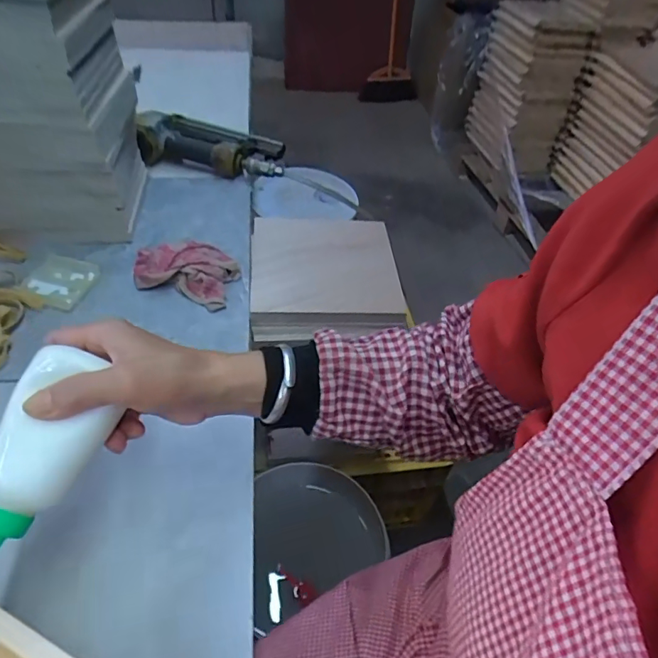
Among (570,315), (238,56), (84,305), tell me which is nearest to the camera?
(570,315)

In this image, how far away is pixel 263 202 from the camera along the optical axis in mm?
1286

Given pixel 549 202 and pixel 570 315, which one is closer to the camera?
pixel 570 315

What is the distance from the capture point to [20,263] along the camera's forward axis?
0.612 m

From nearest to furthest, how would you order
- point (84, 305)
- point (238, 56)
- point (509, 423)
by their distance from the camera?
point (509, 423) < point (84, 305) < point (238, 56)

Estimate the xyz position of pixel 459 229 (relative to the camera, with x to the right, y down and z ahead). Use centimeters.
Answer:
(54.7, -41.5, 199.1)

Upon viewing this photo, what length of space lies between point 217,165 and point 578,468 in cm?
69.9

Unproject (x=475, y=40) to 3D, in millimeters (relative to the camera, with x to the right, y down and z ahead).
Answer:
(621, -1222, 2010)

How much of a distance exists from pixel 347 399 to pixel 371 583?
22.8 centimetres

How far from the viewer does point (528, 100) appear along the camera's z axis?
5.920 feet

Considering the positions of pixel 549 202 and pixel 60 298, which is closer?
pixel 60 298

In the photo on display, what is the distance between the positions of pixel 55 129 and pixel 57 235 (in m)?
0.157

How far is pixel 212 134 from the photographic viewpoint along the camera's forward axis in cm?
82.3

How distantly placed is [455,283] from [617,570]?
6.393ft

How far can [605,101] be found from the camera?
1797 millimetres

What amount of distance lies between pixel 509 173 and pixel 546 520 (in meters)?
1.999

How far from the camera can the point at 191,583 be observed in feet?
1.216

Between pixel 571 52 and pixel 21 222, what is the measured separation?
1863mm

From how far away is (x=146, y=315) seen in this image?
1.813 feet

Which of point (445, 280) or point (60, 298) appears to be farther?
point (445, 280)

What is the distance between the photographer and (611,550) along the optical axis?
0.537ft

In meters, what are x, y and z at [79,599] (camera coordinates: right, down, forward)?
(-0.179, 0.195, 0.342)

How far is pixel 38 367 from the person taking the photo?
30.8cm
